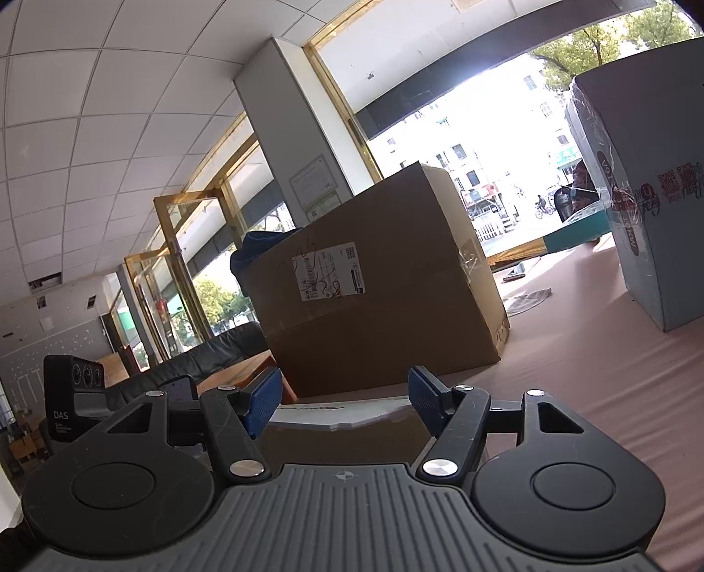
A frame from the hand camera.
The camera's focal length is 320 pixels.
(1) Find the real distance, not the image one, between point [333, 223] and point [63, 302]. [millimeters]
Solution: 5698 millimeters
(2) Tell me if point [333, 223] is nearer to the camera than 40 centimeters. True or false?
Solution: false
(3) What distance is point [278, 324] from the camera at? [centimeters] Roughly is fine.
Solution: 61 centimeters
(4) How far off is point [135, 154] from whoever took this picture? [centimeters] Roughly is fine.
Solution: 230 centimeters
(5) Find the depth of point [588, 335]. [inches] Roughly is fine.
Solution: 13 inches
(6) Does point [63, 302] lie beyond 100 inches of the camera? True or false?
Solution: true
